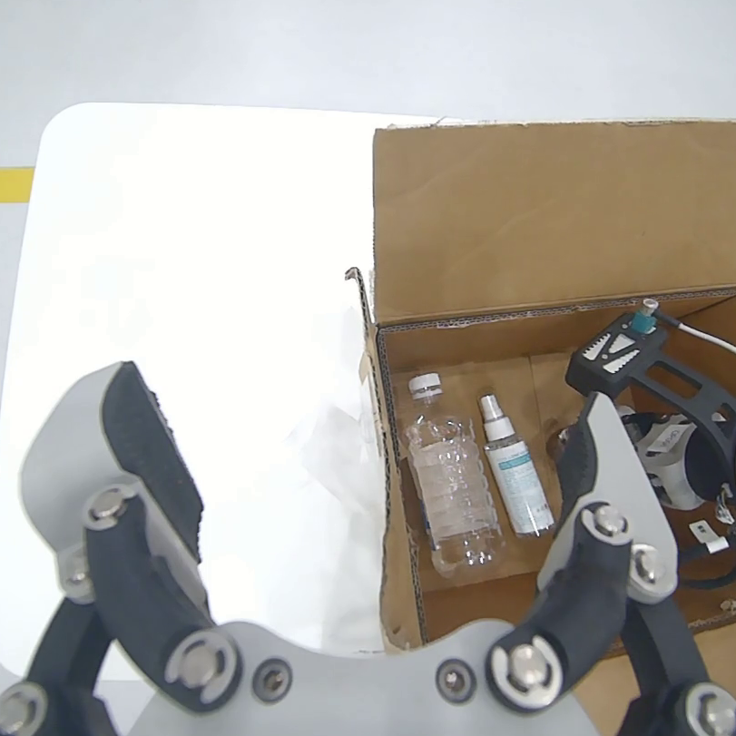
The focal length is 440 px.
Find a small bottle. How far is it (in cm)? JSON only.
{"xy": [508, 456], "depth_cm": 41.5}
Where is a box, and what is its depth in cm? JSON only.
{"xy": [513, 240], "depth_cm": 26.2}
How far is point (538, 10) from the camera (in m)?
1.334
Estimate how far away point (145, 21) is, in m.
1.181
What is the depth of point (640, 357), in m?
0.290
